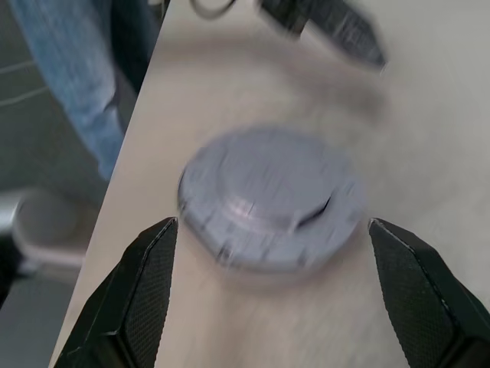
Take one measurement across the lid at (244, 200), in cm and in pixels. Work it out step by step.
Real size ≈ 8.8 cm
Opposite edges: (178, 200), (362, 200)
Apparent size = 362 - 178 = 184 px
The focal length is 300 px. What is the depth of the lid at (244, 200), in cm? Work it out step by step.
Depth = focal length × real size / apparent size = 300 × 8.8 / 184 = 14.3 cm
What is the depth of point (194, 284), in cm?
13.7
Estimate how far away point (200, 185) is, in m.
0.14
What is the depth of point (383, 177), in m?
0.19
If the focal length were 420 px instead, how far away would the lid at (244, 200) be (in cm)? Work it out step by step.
Depth = focal length × real size / apparent size = 420 × 8.8 / 184 = 20.1 cm
